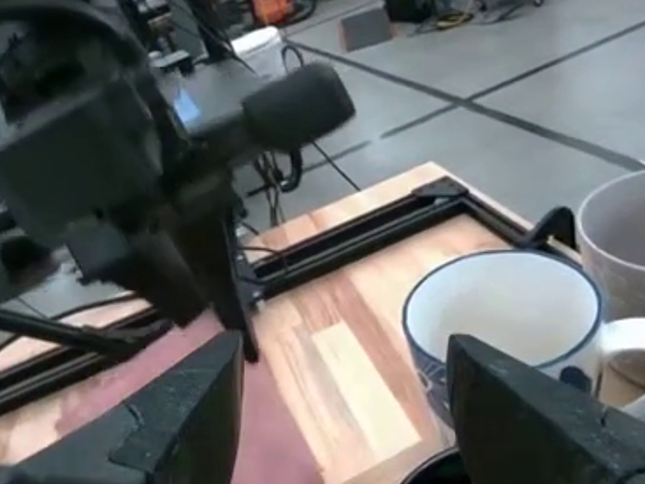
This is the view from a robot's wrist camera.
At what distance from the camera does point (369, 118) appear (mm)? 4205 millimetres
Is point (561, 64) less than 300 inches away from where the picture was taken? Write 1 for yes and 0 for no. 1
